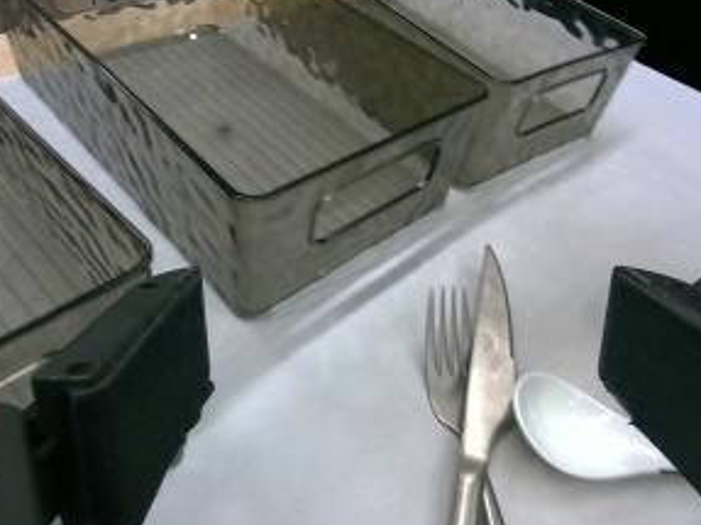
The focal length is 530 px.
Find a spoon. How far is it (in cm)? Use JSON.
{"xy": [580, 430], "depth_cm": 23.0}
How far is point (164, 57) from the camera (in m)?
0.38
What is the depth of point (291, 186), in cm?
19.9
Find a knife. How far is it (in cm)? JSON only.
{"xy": [482, 357], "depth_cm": 23.7}
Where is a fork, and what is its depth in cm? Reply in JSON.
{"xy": [443, 343], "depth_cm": 25.3}
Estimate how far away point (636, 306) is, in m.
0.09
